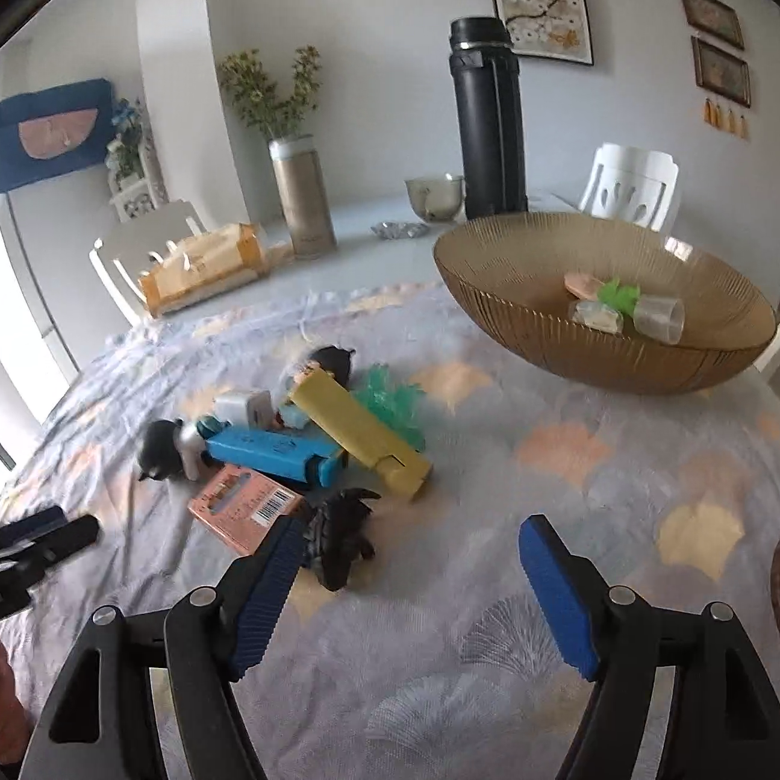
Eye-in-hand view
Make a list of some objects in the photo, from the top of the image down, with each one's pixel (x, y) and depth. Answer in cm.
- metallic flower vase: [296, 165], 41.2 cm
- large amber glass bowl: [506, 272], 31.0 cm
- green plastic toy: [624, 299], 26.2 cm
- clear plastic cup: [661, 319], 22.9 cm
- green plastic toy: [393, 404], 17.9 cm
- white small box: [250, 409], 21.3 cm
- yellow pez dispenser: [351, 425], 17.8 cm
- black and white figurine: [169, 449], 19.3 cm

